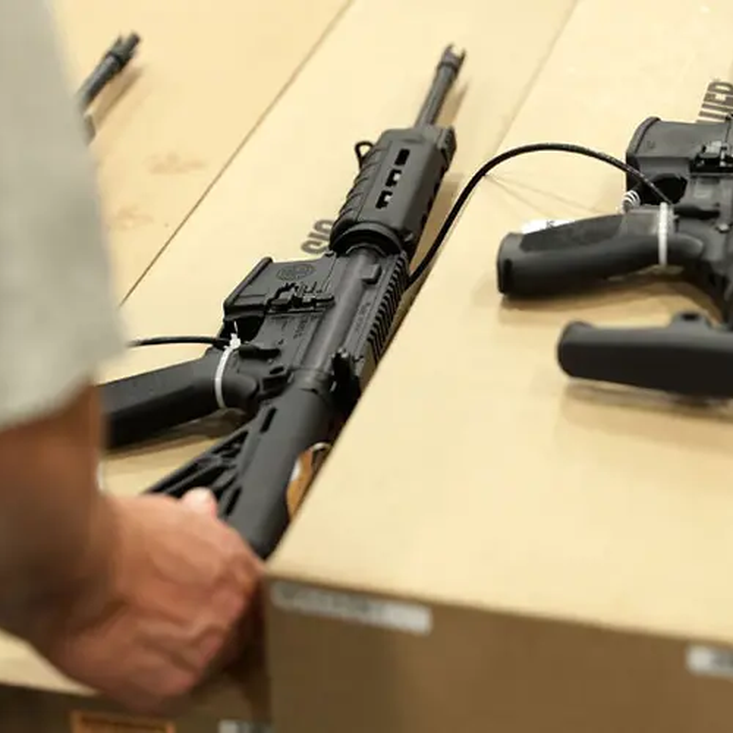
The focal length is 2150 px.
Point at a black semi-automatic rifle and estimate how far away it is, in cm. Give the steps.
Pixel: (296, 339)
Endpoints: (182, 493), (459, 53)
Apparent span = √((459 - 182)² + (493 - 53)²) = 520 px
Real span ≈ 54.0 cm
Distance = focal length · real span / apparent span = 2150 · 54.0 / 520 = 223.3 cm
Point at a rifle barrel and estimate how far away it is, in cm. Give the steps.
Pixel: (440, 87)
Endpoints: (421, 126), (456, 50)
Apparent span = √((456 - 421)² + (126 - 50)²) = 84 px
Real span ≈ 10.7 cm
Distance = focal length · real span / apparent span = 2150 · 10.7 / 84 = 273.9 cm
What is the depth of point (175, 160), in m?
2.716
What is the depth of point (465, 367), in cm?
203.2
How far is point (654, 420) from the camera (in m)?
1.936
